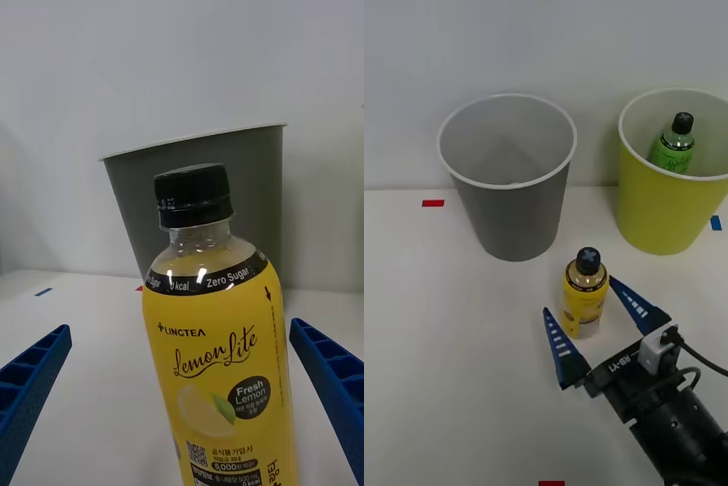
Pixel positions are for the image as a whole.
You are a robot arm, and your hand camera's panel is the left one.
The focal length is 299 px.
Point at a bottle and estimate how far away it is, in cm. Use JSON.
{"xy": [220, 357], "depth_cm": 11.1}
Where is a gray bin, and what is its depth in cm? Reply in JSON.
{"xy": [256, 190], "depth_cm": 27.9}
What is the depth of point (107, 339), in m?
0.409
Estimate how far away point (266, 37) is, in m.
0.351
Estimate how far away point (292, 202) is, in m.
0.409
